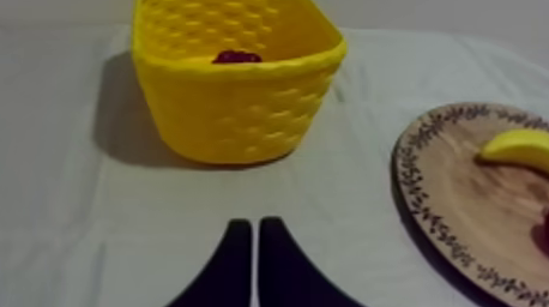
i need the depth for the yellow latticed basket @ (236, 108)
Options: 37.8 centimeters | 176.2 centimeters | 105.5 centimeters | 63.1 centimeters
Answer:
37.8 centimeters
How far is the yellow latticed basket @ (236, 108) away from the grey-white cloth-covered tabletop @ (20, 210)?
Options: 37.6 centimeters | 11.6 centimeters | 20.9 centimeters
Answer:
20.9 centimeters
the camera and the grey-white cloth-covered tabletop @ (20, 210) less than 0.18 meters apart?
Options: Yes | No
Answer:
No
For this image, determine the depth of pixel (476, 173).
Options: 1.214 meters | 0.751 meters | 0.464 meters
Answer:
0.464 meters
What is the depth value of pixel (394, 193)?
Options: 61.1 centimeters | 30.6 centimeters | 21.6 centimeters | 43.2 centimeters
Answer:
43.2 centimeters
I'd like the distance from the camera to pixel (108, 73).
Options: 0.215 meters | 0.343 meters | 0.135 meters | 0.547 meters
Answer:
0.547 meters
